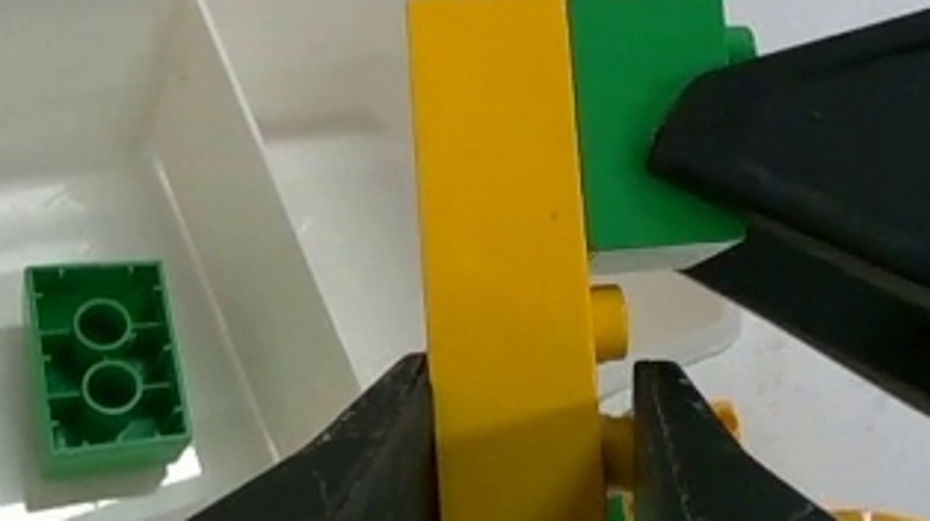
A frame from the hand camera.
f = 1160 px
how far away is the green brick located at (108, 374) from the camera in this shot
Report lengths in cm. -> 27 cm, roughly.
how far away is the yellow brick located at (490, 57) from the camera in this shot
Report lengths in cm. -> 14 cm, roughly.
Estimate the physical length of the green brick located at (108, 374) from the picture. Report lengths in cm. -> About 5 cm, I think.
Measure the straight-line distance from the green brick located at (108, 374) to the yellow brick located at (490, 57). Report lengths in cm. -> Around 18 cm.
